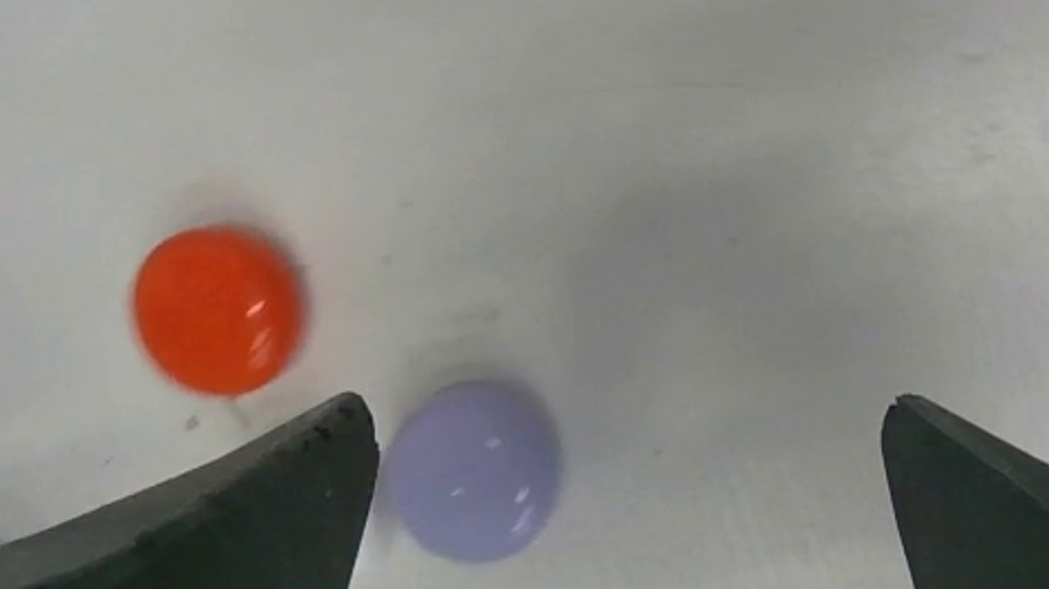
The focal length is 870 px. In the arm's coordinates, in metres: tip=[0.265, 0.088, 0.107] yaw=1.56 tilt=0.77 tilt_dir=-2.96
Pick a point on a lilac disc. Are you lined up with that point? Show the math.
Lilac disc: pixel (474, 458)
Spot straight below the gripper: (695, 336)
Offset right in the image: about -0.057 m
Offset up in the image: about -0.031 m
Image right, in the arm's axes = (cos(yaw), sin(yaw)) = (cos(1.56), sin(1.56)) = (0.011, 1.000)
Image up, in the arm's axes = (-sin(yaw), cos(yaw)) = (-1.000, 0.011)
Move = offset right * image right + offset up * image up = -0.057 * (0.011, 1.000) + (-0.031) * (-1.000, 0.011) = (0.030, -0.057) m
New position = tip + move = (0.265, 0.088) + (0.030, -0.057) = (0.295, 0.031) m
Length of the move = sqrt(0.030^2 + (-0.057)^2) = 0.064 m
Lined up (within 0.02 m)? 0.064 >= 0.02, so no
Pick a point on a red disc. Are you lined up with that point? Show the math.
Red disc: pixel (217, 306)
Spot straight below the gripper: (695, 336)
Offset right in the image: about -0.130 m
Offset up in the image: about 0.008 m
Image right, in the arm's axes = (cos(yaw), sin(yaw)) = (cos(1.56), sin(1.56)) = (0.011, 1.000)
Image up, in the arm's axes = (-sin(yaw), cos(yaw)) = (-1.000, 0.011)
Move = offset right * image right + offset up * image up = -0.130 * (0.011, 1.000) + 0.008 * (-1.000, 0.011) = (-0.009, -0.130) m
New position = tip + move = (0.265, 0.088) + (-0.009, -0.130) = (0.256, -0.042) m
Length of the move = sqrt((-0.009)^2 + (-0.130)^2) = 0.130 m
Lined up (within 0.02 m)? 0.130 >= 0.02, so no
